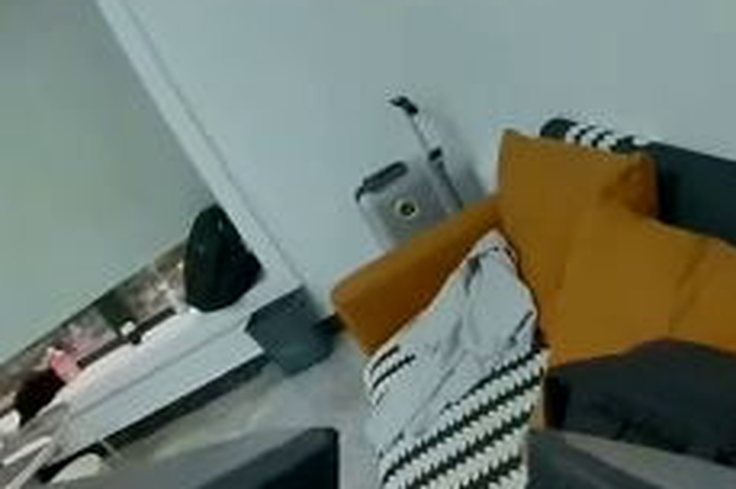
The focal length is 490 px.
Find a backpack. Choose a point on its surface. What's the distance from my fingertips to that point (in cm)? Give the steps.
Where the fingertips would meet: pixel (384, 420), depth ≈ 10.7 cm
Backpack: pixel (223, 268), depth ≈ 234.8 cm
Forward = object depth - fingertip depth = 234.8 - 10.7 = 224.1 cm
Right of the fingertips ≈ -95.8 cm
Down from the fingertips ≈ 33.8 cm
Total distance = √(forward² + right² + down²) = √(224.1² + (-95.8)² + 33.8²) = 246.1 cm
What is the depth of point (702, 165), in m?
0.66
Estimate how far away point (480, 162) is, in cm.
220.8
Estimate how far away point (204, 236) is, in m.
2.37
